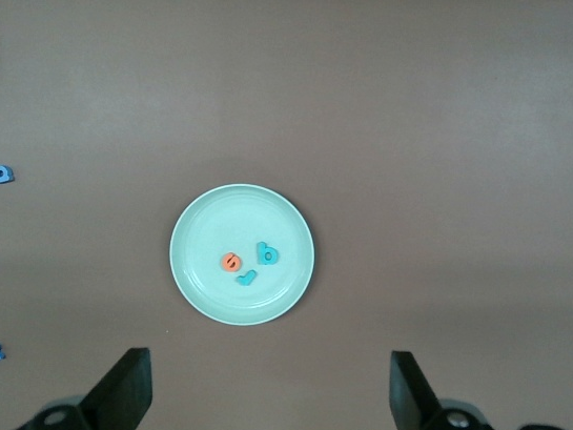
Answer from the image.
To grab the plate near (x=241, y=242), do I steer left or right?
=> Left, judging by the image.
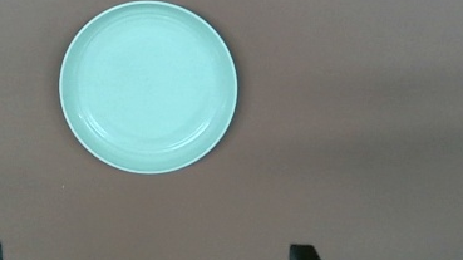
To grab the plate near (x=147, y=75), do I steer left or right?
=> Left, judging by the image.
